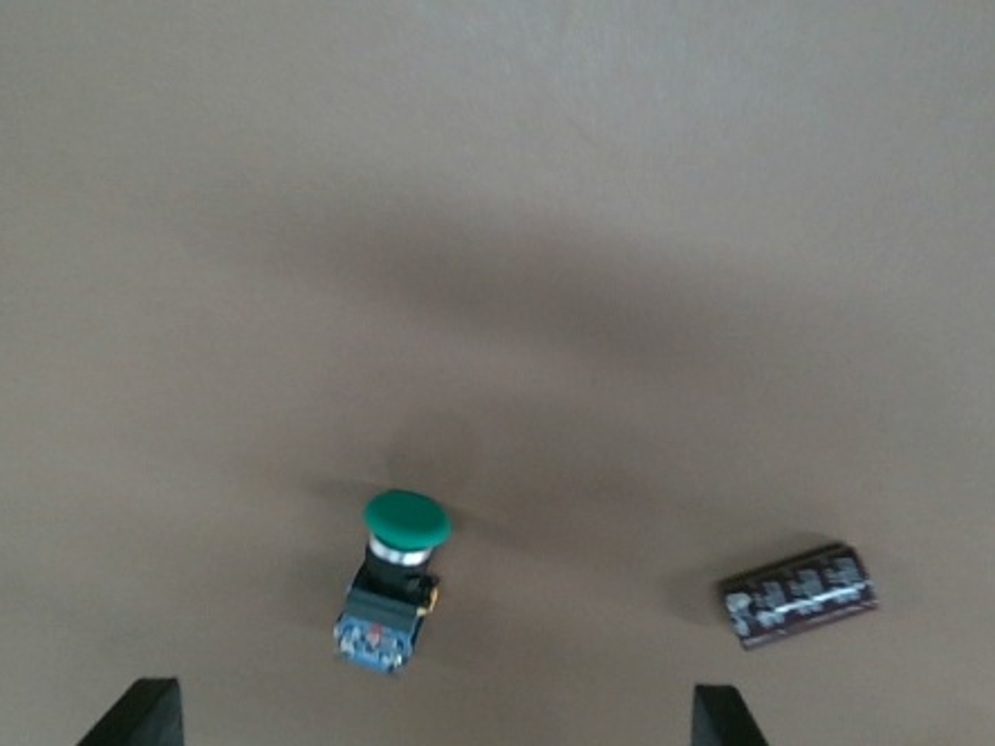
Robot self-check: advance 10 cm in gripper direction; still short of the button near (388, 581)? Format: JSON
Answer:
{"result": true}
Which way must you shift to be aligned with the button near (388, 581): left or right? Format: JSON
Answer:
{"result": "left"}
